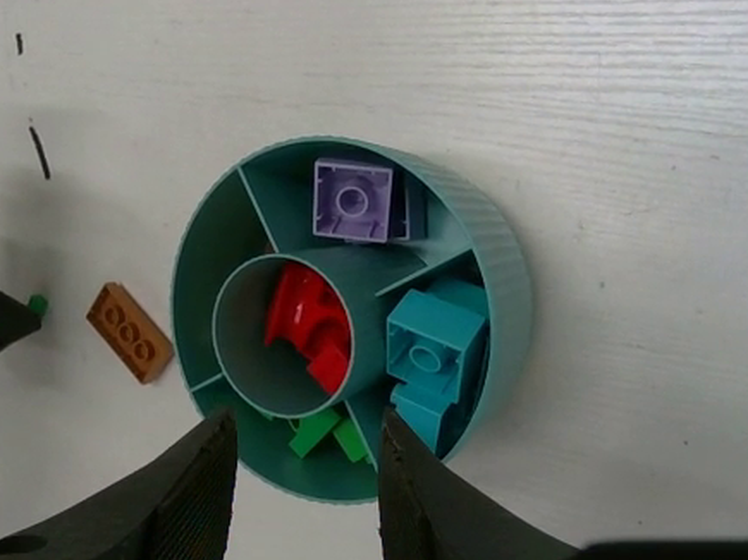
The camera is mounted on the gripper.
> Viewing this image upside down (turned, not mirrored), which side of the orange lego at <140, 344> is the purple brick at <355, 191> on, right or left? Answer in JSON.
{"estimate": "left"}
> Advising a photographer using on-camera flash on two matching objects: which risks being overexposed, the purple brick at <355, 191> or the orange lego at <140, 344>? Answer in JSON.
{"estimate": "the purple brick"}
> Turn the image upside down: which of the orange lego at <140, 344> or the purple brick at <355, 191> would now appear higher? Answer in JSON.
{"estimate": "the orange lego"}
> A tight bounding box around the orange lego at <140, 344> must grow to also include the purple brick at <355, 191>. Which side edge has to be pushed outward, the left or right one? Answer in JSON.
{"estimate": "right"}
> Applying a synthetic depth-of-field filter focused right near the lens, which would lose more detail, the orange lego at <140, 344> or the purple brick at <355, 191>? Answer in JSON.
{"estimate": "the orange lego"}
